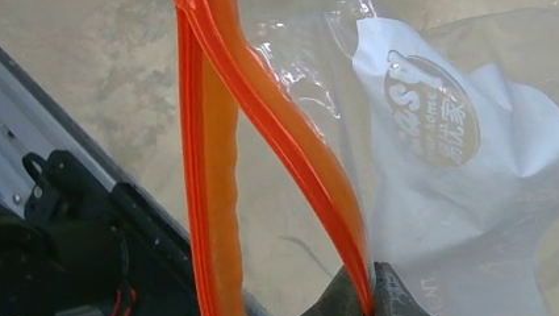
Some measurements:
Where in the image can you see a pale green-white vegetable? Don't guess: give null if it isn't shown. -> null
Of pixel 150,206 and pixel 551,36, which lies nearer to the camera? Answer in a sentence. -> Between pixel 150,206 and pixel 551,36, the one closer to the camera is pixel 551,36.
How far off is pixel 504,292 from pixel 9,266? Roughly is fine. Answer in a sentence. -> A string stretched from pixel 9,266 to pixel 504,292 would measure 28 centimeters.
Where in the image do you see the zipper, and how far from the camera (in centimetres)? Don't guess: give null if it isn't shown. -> 263,104, 10 centimeters
